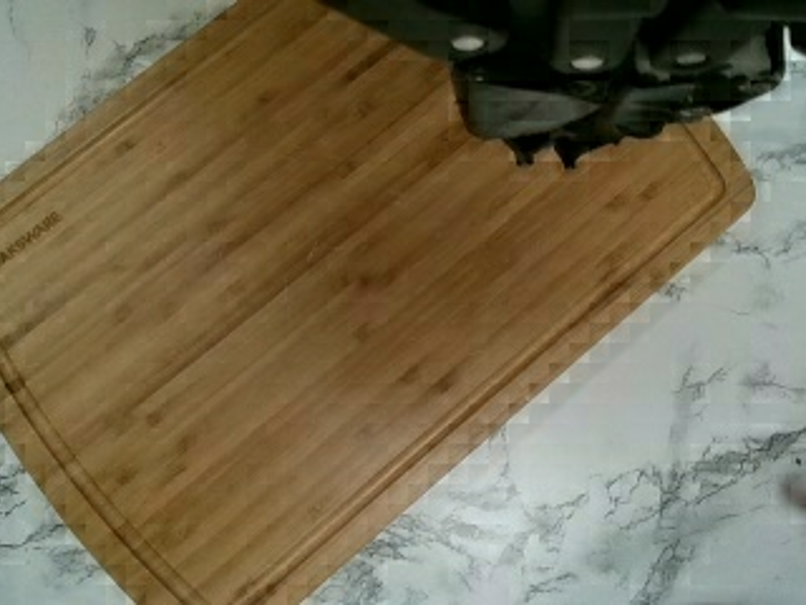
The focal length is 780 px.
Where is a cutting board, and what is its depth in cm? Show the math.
Position in the image: (280, 341)
Edge pixels: (163, 59), (485, 436)
Span in pixels = √((485 - 163)² + (436 - 59)²) = 496 px
Actual span ≈ 29.2 cm
Distance from the camera = focal length · actual span / span in pixels = 780 · 29.2 / 496 = 45.9 cm
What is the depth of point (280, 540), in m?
0.41
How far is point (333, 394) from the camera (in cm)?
42.3
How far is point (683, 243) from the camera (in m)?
0.44
